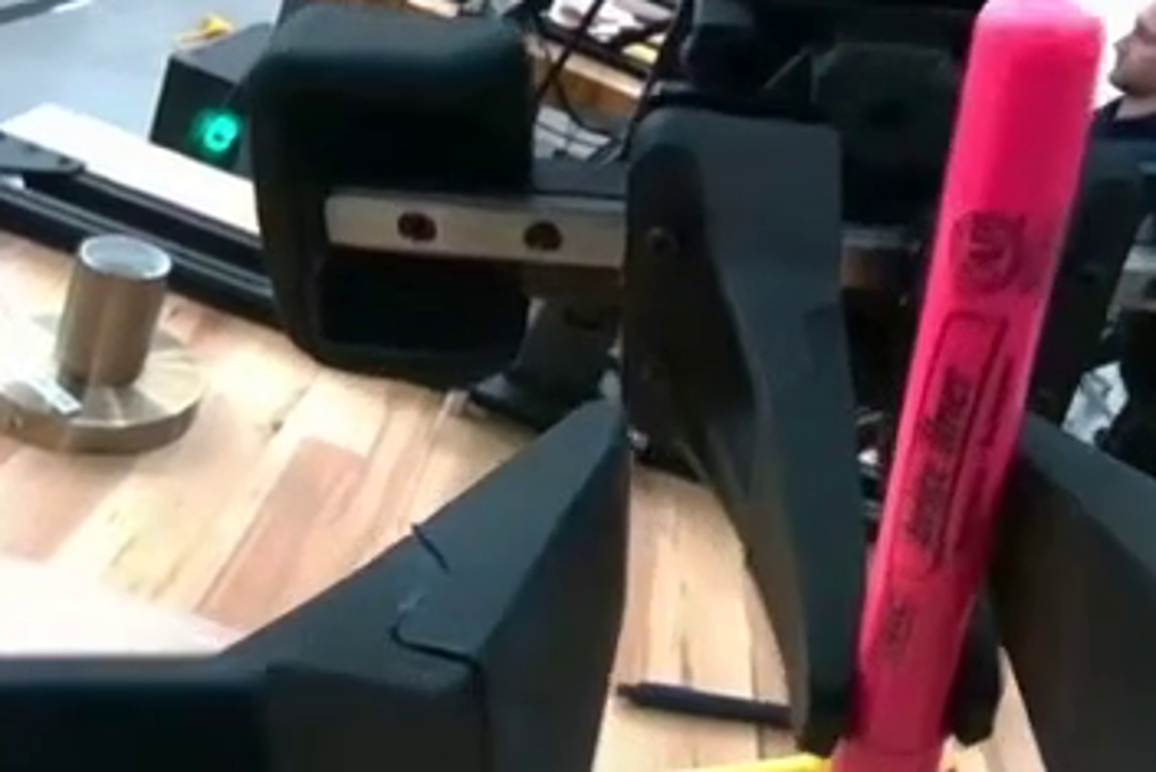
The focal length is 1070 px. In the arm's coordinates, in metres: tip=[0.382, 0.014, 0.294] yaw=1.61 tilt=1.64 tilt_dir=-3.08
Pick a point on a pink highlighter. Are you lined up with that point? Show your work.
Pink highlighter: at (1022, 119)
Spot straight below the gripper: (771, 561)
Error right in the picture ≈ -0.005 m, ignoring height (the point only appears right of the landing spot because of the viewpoint)
Error up in the picture ≈ -0.029 m, ignoring height (the point only appears above the landing spot because of the viewpoint)
Picture right, in the arm's axes = (cos(yaw), sin(yaw)) = (cos(1.61), sin(1.61)) = (-0.039, 0.999)
Picture up, in the arm's axes = (-sin(yaw), cos(yaw)) = (-0.999, -0.039)
Move = error right · picture right + error up · picture up = -0.005 · (-0.039, 0.999) + (-0.029) · (-0.999, -0.039) = (0.029, -0.004) m
Goal = tip + move = (0.382, 0.014) + (0.029, -0.004) = (0.411, 0.010) m
Length of the move = √(0.029² + (-0.004)²) = 0.029 m
Lined up (within 0.02 m)? 0.029 ≥ 0.02, so no
